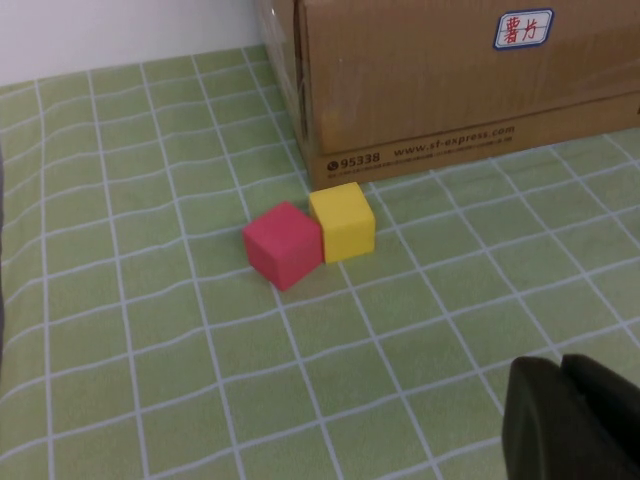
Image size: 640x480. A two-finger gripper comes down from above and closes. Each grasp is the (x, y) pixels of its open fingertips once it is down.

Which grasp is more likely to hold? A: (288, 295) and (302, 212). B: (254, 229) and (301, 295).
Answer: B

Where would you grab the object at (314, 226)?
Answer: [[235, 256], [304, 286]]

